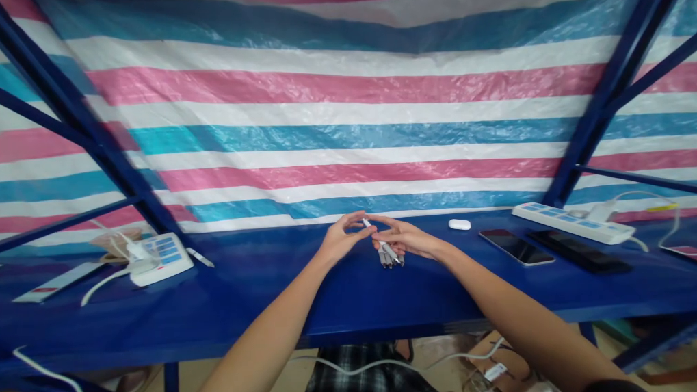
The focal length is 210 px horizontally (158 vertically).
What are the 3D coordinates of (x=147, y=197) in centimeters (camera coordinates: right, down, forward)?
(-52.3, 0.8, 59.7)

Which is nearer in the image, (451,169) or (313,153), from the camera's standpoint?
(313,153)

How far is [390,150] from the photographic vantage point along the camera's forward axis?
0.59 m

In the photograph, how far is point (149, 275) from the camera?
0.44 meters

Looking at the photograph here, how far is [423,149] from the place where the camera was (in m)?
0.60

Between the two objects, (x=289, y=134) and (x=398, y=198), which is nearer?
(x=289, y=134)

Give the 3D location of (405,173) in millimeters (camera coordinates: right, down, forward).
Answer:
(165, -86, 618)

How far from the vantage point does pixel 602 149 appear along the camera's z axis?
560 mm

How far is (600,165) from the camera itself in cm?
57.9

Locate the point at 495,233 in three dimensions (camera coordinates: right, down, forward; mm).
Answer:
(542, 180, 741)

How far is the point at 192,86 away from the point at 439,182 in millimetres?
672

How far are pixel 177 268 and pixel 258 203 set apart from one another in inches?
11.06

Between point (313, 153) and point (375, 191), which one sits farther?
point (375, 191)

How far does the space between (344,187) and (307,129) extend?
8.34 inches

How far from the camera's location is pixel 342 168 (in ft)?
2.02

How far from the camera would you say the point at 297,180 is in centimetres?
61.2

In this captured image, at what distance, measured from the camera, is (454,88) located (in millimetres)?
550

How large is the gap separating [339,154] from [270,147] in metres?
0.17

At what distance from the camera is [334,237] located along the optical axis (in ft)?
1.34

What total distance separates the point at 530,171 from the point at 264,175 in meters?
0.76

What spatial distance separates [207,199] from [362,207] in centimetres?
44.4
